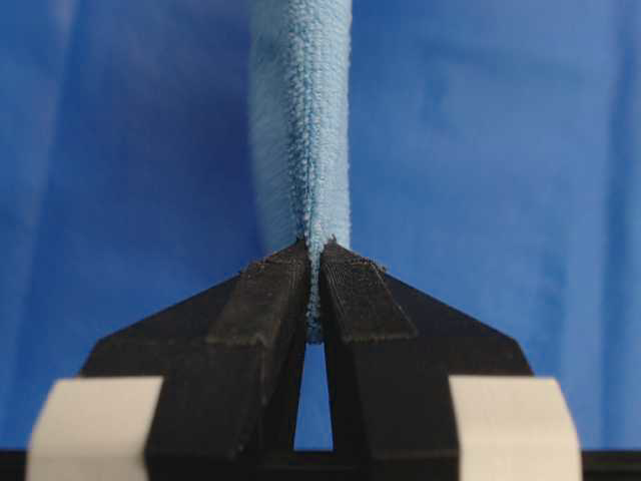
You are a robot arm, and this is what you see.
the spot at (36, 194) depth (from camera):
0.30 metres
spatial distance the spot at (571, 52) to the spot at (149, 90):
0.21 metres
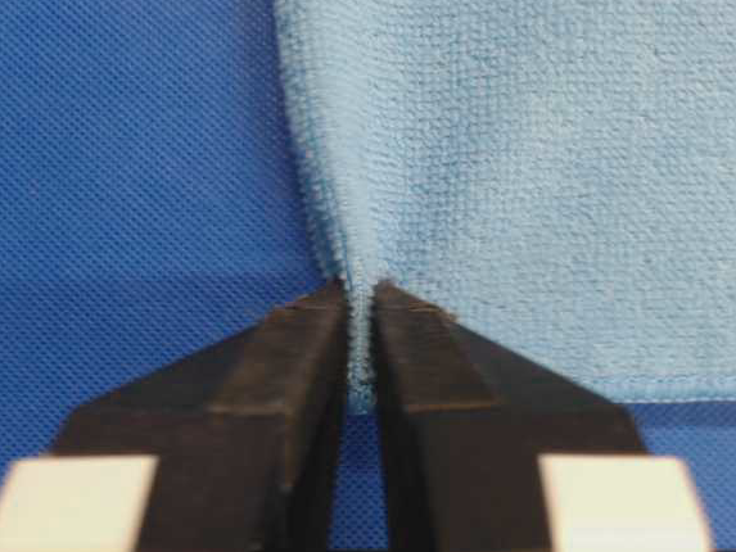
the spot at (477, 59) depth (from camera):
0.16 metres
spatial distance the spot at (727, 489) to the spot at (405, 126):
0.09 metres
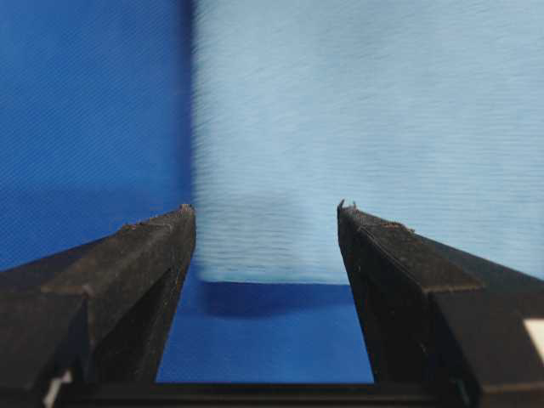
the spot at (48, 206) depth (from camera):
0.19 metres
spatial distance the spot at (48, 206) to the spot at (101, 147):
0.03 metres
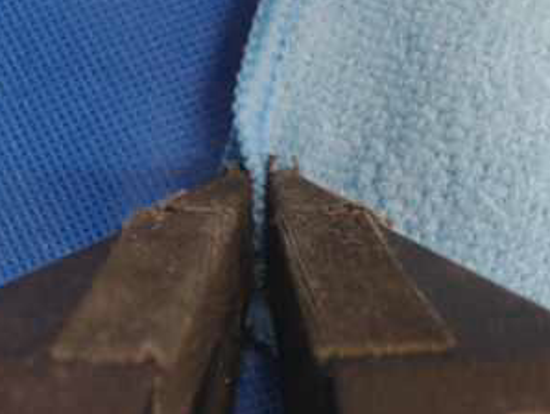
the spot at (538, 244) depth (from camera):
0.16 metres
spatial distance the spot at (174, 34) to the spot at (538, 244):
0.06 metres
